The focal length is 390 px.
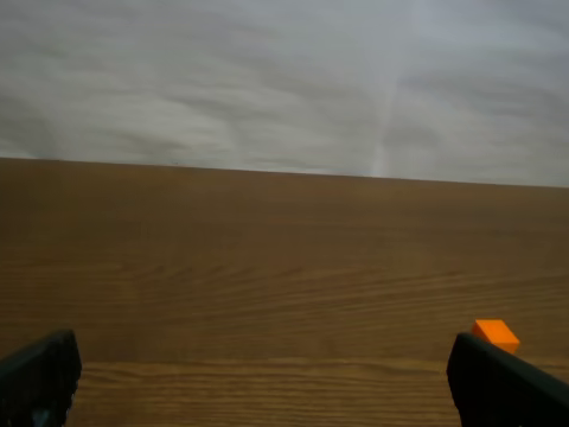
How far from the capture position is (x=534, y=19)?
0.588 metres

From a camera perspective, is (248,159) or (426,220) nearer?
(426,220)

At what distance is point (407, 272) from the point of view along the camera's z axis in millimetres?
447

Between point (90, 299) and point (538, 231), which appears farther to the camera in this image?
point (538, 231)

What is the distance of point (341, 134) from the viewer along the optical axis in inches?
25.30

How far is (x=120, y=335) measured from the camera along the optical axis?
31.4 cm

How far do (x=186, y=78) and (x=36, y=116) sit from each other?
24.0 cm

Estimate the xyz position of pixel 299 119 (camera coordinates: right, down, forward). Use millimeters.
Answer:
(23, -151, 620)

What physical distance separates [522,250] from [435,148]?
229 millimetres

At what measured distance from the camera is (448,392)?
310 mm

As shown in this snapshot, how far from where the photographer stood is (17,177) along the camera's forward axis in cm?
53.0

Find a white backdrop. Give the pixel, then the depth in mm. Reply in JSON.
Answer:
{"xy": [243, 82], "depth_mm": 581}

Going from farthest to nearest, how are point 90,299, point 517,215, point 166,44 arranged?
point 517,215, point 166,44, point 90,299

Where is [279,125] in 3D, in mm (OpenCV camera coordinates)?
(-10, -142, 621)

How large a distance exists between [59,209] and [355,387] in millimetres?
406

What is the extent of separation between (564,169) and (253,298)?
0.672 meters

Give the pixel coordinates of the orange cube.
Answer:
(496, 335)

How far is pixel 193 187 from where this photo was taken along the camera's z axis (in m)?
0.572

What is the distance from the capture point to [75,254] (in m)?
0.399
